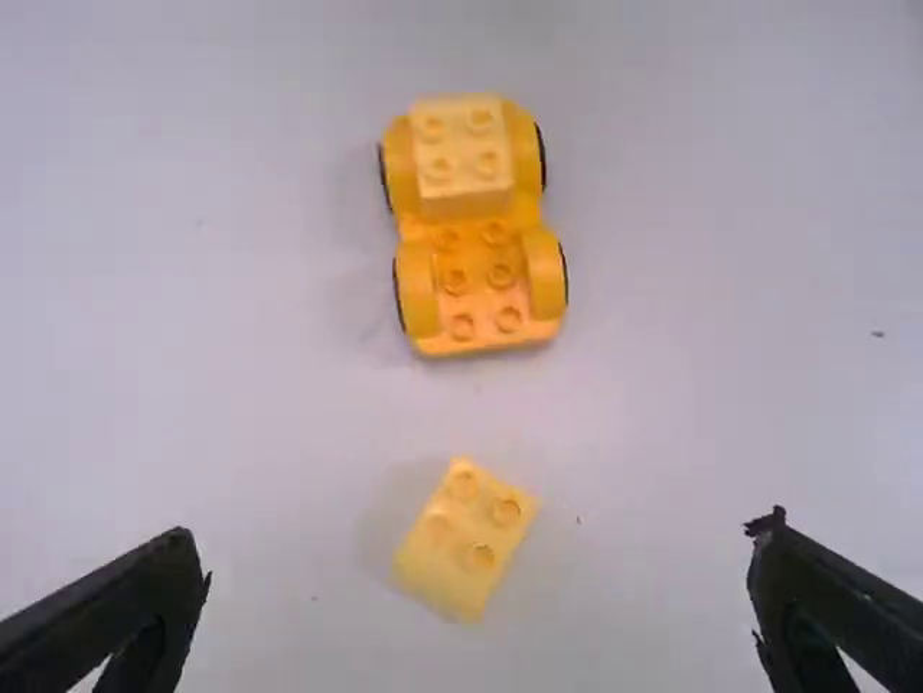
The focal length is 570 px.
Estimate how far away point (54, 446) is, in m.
0.209
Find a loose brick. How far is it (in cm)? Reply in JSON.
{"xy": [465, 540], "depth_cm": 18.0}
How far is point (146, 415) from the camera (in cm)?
21.1
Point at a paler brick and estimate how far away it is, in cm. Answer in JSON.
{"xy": [462, 152], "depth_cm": 19.1}
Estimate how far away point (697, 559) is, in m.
0.195
